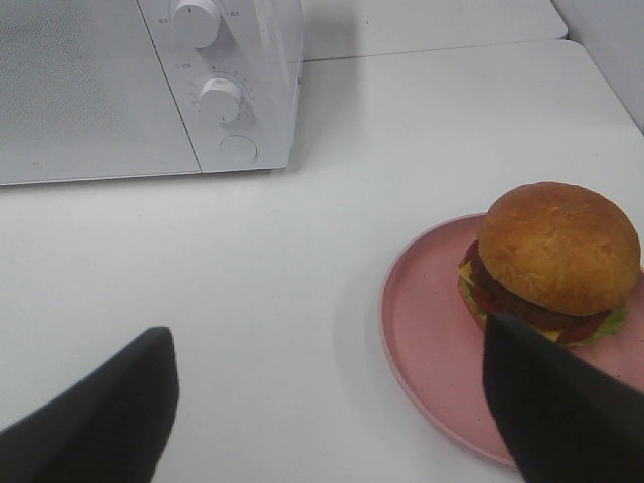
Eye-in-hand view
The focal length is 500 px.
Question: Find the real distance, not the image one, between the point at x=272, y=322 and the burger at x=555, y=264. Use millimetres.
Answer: 215

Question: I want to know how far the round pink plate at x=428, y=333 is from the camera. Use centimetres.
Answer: 39.1

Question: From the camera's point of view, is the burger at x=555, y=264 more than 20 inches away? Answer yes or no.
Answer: no

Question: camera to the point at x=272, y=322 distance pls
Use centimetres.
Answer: 40.8

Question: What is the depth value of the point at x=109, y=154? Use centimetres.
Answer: 51.7

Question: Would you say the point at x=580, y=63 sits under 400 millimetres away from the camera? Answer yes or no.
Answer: no

